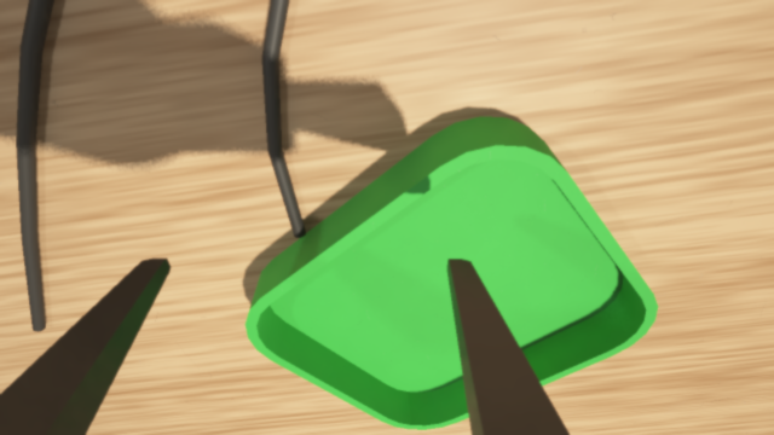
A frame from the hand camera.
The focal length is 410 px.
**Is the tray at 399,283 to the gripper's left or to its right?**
Right.

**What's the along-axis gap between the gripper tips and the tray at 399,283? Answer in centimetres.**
Around 5.3 centimetres.

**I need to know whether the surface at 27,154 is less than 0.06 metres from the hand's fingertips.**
Nope.

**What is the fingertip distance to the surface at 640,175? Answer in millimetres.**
Around 142 millimetres.

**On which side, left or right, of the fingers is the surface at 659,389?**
Right.

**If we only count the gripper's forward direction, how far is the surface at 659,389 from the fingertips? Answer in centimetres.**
Around 5.7 centimetres.

